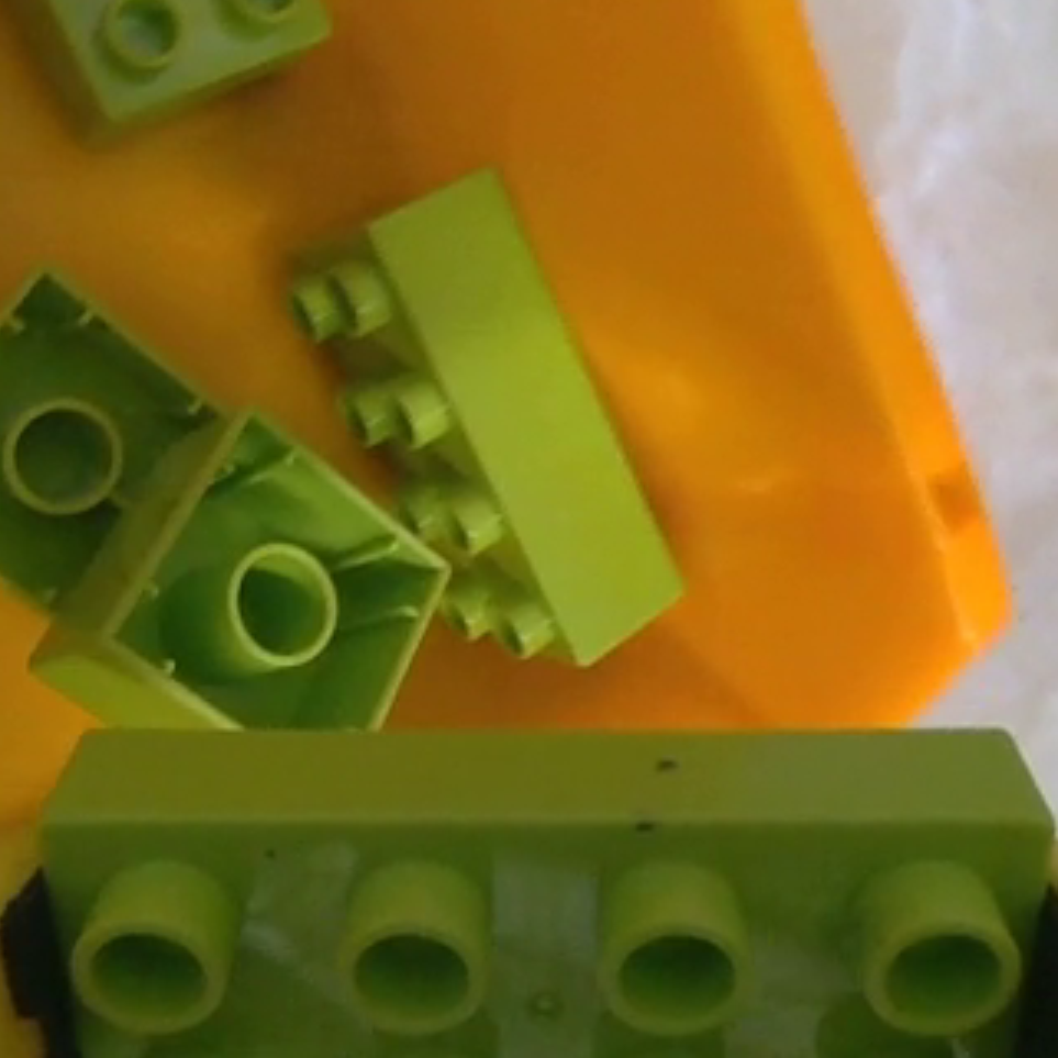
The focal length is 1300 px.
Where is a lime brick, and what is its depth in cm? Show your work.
Location: (542, 819)
Opposite edges: (68, 972), (1027, 968)
Apparent span = sqrt((1027 - 68)^2 + (972 - 968)^2) = 959 px
Physical span: about 5.8 cm
Depth = focal length * physical span / apparent span = 1300 * 5.8 / 959 = 7.9 cm
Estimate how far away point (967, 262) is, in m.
0.249
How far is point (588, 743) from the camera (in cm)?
8.7
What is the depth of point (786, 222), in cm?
13.6
